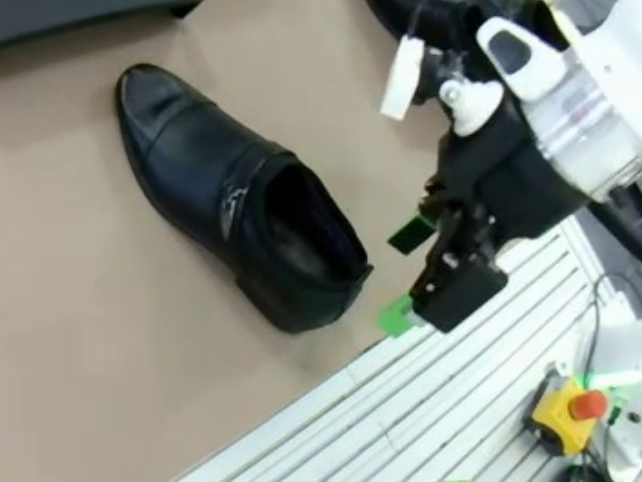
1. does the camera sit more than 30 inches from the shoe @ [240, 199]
nope
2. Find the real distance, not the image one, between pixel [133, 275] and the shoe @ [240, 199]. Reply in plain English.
Looks like 4.2 inches.
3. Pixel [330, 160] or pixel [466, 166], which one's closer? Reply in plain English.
Going with pixel [466, 166].
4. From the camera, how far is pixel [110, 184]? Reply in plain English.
I'd estimate 20.6 inches.
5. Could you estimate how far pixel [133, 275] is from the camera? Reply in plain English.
It's about 20.0 inches away.
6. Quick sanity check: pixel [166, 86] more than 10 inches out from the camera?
yep
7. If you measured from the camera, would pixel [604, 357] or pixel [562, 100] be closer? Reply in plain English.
I'd say pixel [562, 100].
